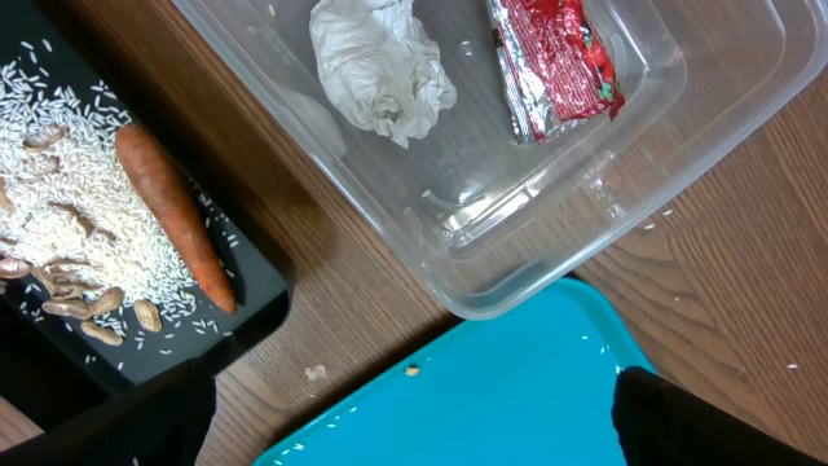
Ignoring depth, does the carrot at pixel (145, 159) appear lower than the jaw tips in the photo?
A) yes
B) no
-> B)
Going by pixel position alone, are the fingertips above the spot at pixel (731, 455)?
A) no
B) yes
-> B)
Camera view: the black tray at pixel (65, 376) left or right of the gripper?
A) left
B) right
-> A)
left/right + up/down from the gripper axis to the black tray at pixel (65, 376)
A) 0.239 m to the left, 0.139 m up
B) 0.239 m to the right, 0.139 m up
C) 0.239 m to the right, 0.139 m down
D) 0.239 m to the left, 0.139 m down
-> D)
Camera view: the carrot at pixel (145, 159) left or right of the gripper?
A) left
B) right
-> A)
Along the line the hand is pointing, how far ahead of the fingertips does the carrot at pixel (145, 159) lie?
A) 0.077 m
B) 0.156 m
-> B)
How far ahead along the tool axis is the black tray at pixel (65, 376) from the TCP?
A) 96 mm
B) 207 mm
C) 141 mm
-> C)
